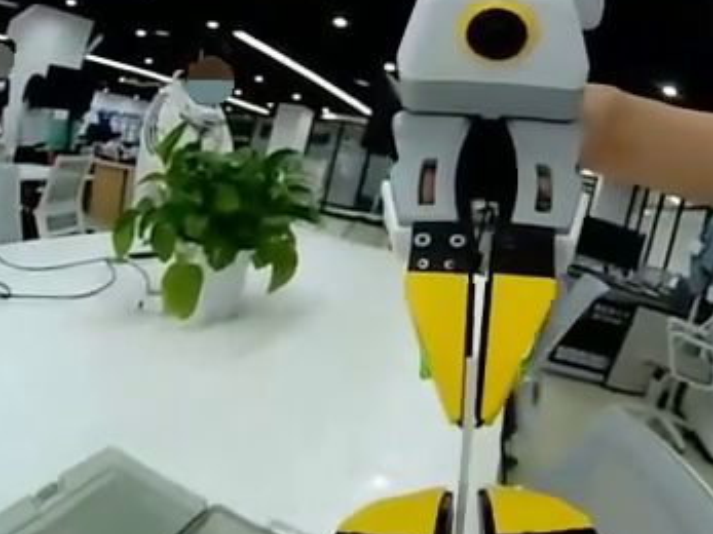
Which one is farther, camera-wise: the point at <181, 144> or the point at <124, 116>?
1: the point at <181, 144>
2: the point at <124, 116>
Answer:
2
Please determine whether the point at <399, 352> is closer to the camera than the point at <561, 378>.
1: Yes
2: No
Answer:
1
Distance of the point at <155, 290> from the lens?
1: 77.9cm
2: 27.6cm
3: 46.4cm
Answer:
1
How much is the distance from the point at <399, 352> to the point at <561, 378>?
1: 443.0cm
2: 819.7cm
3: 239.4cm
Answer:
3
